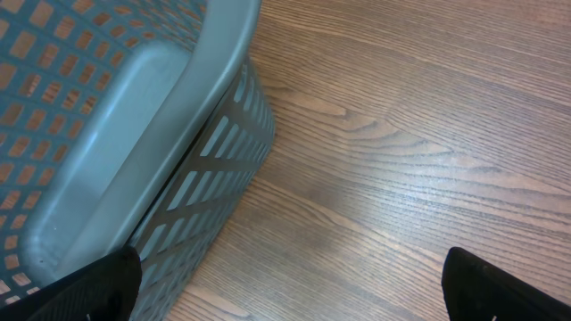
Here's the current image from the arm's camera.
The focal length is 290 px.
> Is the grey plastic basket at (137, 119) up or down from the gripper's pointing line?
down
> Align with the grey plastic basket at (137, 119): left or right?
left
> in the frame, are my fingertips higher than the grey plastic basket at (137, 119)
no
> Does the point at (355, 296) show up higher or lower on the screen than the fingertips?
lower
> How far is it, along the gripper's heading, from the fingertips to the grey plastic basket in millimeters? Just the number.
307
